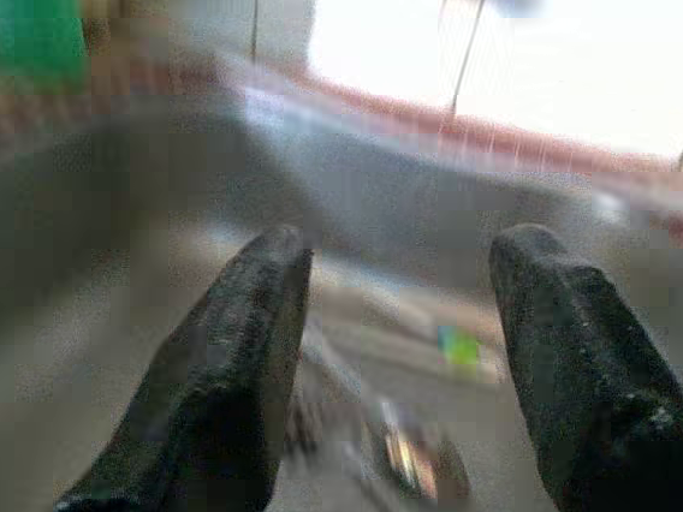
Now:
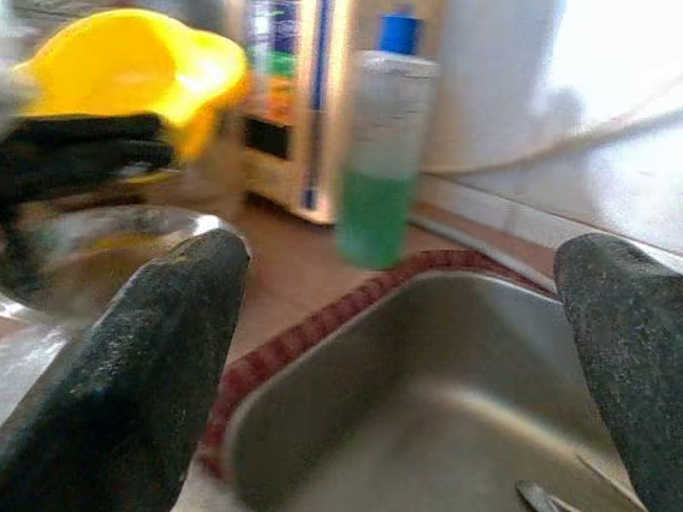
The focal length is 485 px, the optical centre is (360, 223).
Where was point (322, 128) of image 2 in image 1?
out of view
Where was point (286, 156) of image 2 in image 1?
out of view
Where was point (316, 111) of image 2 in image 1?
out of view
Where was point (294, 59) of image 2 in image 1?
out of view
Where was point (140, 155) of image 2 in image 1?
out of view
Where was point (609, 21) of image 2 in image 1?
out of view
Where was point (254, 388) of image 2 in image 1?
out of view
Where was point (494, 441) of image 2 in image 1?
hidden
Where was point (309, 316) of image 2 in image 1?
out of view
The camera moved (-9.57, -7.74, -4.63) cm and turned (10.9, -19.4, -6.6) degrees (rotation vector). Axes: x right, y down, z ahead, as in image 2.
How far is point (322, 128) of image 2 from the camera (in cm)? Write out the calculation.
Same point in image 1: out of view, so can't triangulate
Depth ≈ 39.7 cm
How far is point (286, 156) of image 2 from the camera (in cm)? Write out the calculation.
Same point in image 1: out of view, so can't triangulate
Depth ≈ 42.5 cm
